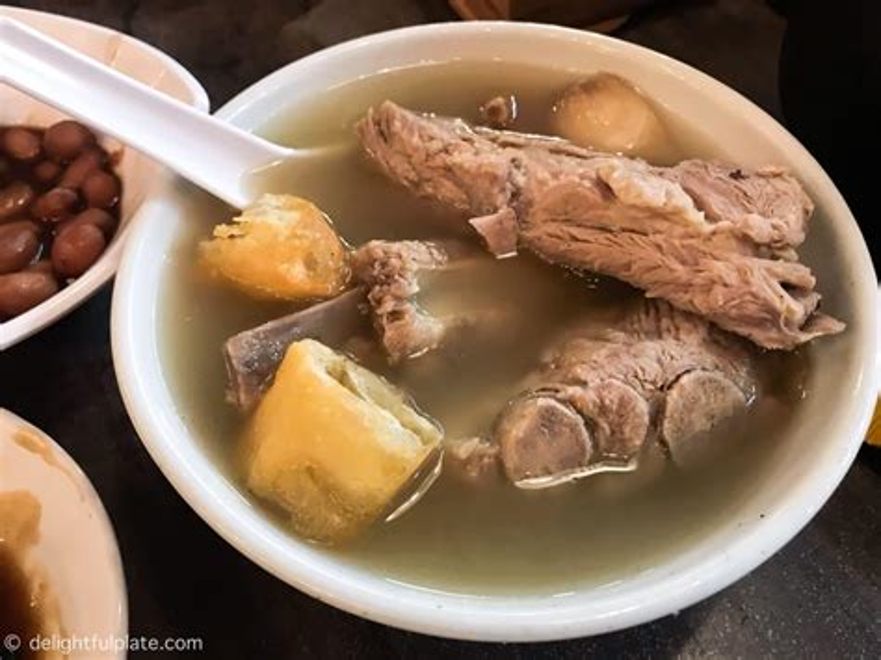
**Give me the range from the camera to the chunk of meat at 623,218. Use centimetres.**
Approximately 31.6 cm

**What's the actual width across the pork rib soup at 491,326? Use centimetres.**
Approximately 14.2 cm

**Quick question, how long is the chunk of meat at 623,218? Use centimetres.**
Approximately 11.1 cm

**The braised peanut at 90,220 is how far from the camera? Use centimetres.**
Approximately 34.8 cm

